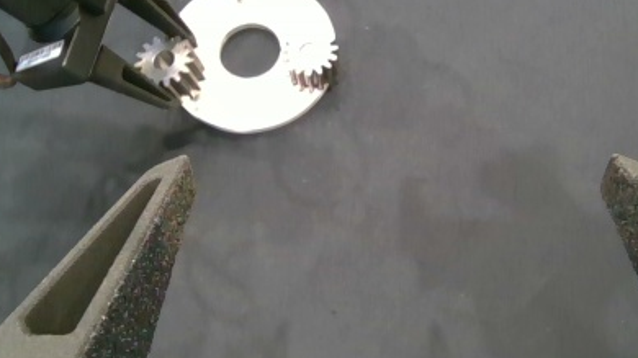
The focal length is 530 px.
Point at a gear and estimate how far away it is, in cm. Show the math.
Position in the image: (169, 64)
Edges: (160, 83), (191, 45)
Size in the image = sqrt((191 - 160)**2 + (83 - 45)**2) = 49 px
Physical size ~ 3.7 cm
Distance from the camera = focal length * physical size / size in the image = 530 * 3.7 / 49 = 40.0 cm
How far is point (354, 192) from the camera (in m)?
0.396
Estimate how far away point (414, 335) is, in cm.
36.5
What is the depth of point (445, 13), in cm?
43.9
